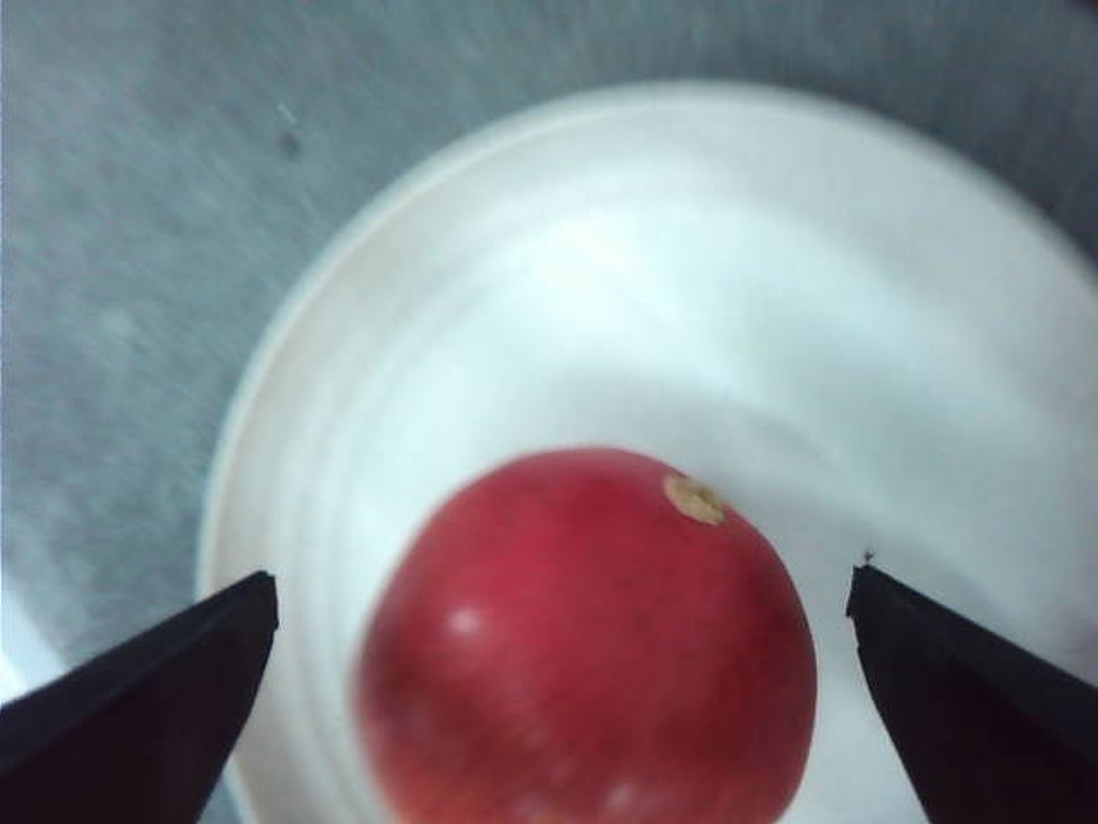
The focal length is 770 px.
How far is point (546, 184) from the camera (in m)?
0.174
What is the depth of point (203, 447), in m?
0.216
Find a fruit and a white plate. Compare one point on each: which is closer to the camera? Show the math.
Fruit: at (589, 653), depth ≈ 10.6 cm
White plate: at (748, 284), depth ≈ 17.1 cm
Comparison: 10.6 < 17.1
Closer: fruit
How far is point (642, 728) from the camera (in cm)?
10.4
